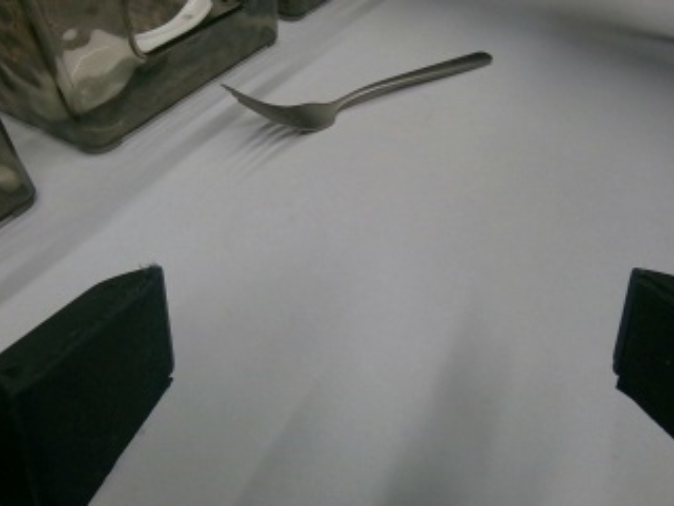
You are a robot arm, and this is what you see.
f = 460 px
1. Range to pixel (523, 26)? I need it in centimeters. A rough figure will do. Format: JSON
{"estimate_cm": 34}
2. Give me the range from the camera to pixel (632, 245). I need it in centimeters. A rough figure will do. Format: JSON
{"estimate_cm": 20}
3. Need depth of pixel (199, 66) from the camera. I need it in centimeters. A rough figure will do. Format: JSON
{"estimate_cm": 24}
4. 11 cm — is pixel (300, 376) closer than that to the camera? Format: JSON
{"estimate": false}
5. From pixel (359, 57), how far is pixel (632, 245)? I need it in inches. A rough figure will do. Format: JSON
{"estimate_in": 7}
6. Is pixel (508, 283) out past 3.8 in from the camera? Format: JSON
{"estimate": true}
